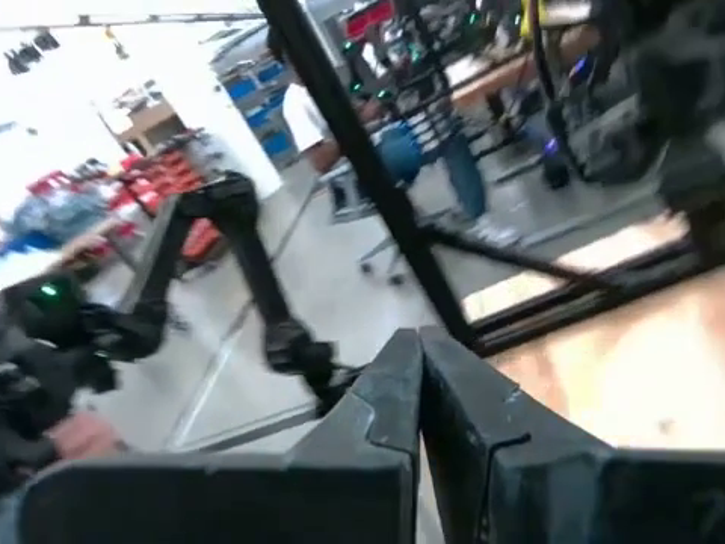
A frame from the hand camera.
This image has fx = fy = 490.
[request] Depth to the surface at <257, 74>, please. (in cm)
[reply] Somewhere near 512.0 centimetres.
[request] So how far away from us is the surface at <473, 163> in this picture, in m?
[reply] Estimated at 2.296 metres.
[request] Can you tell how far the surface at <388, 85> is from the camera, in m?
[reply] That's 2.045 metres.
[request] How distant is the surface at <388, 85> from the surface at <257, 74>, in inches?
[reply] It's about 139.6 inches.
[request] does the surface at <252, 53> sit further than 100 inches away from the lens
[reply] Yes
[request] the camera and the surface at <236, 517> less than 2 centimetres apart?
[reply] No
